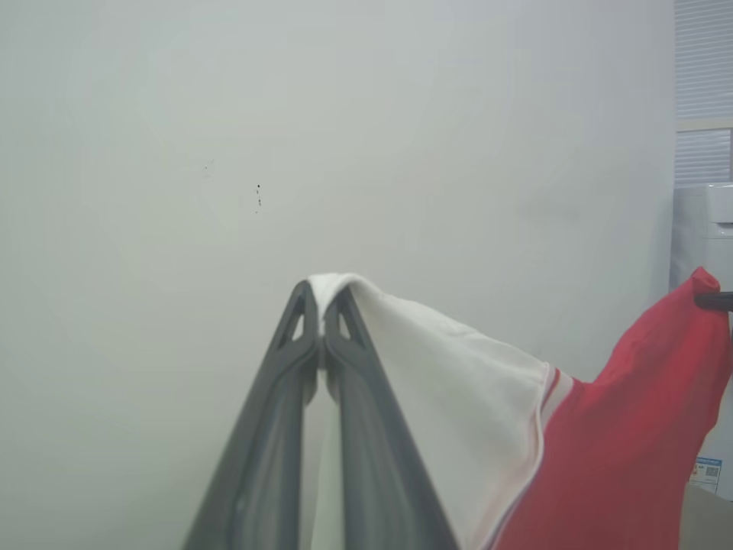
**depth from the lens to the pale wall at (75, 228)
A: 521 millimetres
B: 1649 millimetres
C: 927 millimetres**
A: 521 millimetres

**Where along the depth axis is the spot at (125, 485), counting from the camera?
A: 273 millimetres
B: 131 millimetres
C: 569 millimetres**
C: 569 millimetres

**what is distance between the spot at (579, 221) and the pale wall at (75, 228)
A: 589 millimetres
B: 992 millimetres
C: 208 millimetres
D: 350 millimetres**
B: 992 millimetres

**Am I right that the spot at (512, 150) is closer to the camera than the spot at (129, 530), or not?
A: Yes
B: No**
B: No

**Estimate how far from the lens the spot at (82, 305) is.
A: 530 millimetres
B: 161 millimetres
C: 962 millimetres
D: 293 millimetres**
A: 530 millimetres

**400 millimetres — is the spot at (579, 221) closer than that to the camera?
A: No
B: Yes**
A: No

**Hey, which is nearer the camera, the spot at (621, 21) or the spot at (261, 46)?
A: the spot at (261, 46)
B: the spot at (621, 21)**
A: the spot at (261, 46)

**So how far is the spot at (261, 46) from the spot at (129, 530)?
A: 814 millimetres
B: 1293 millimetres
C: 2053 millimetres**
A: 814 millimetres

